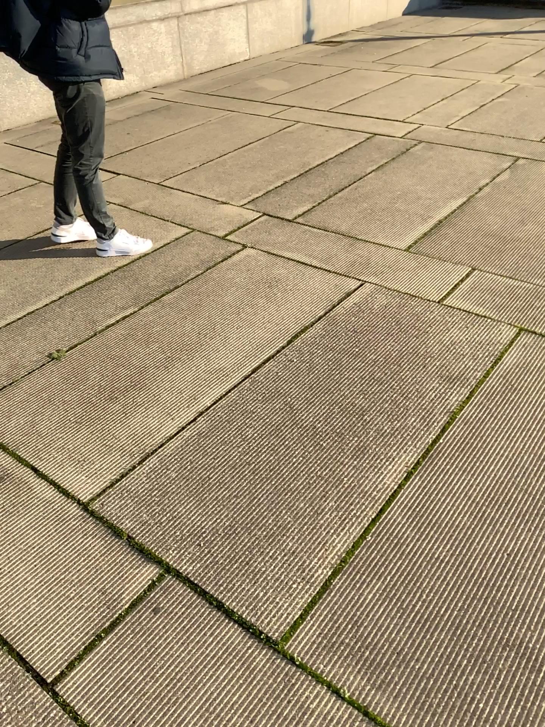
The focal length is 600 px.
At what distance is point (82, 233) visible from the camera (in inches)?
137

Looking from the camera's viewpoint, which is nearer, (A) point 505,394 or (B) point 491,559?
(B) point 491,559

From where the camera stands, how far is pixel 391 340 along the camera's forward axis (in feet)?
8.15

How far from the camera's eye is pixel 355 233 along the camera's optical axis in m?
3.35

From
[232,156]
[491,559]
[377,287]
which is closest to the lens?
[491,559]

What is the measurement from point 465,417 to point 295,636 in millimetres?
992

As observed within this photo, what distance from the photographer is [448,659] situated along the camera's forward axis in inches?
55.6

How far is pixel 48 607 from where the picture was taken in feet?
5.14

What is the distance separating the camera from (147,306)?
9.22 ft

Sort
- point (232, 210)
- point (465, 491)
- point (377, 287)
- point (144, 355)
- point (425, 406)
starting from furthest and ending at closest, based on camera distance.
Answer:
point (232, 210) → point (377, 287) → point (144, 355) → point (425, 406) → point (465, 491)

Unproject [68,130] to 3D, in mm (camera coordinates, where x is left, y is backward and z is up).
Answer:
(942, -2781, 1043)

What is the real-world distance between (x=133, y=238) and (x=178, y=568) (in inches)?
86.5

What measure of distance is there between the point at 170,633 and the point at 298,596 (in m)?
0.33

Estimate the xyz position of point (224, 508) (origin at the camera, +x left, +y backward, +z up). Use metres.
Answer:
(0.14, -1.80, -0.46)

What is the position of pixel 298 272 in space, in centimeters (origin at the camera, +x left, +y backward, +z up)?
(-13, -301, 42)

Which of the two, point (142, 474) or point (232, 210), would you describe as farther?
point (232, 210)

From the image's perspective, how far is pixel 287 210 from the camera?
12.0 feet

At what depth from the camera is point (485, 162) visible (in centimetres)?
423

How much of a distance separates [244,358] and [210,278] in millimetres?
725

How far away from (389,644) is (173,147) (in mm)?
4280

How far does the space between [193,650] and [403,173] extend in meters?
3.46

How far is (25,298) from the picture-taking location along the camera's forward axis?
2.88m

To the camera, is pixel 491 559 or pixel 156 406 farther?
pixel 156 406
